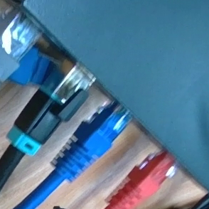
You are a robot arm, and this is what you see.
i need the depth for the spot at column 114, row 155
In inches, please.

8.6 in

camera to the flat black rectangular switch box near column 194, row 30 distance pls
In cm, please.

17.1 cm

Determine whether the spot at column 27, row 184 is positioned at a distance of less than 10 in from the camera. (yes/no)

yes

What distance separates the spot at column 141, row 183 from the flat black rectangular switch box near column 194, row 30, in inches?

2.8 in

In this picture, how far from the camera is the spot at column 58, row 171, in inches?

7.1 in

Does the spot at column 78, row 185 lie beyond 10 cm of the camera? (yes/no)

yes

